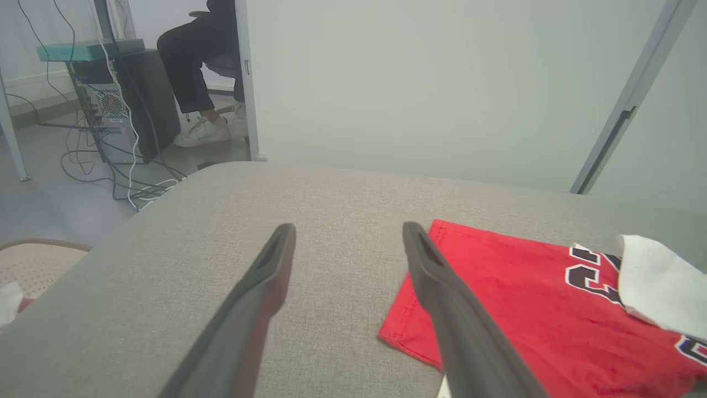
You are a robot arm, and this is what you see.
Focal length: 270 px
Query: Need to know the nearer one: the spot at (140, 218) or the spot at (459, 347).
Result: The spot at (459, 347).
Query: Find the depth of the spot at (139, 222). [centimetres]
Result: 34.6 cm.
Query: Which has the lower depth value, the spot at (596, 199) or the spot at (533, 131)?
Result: The spot at (596, 199).
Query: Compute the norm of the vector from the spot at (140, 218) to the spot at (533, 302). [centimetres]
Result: 47.2 cm.
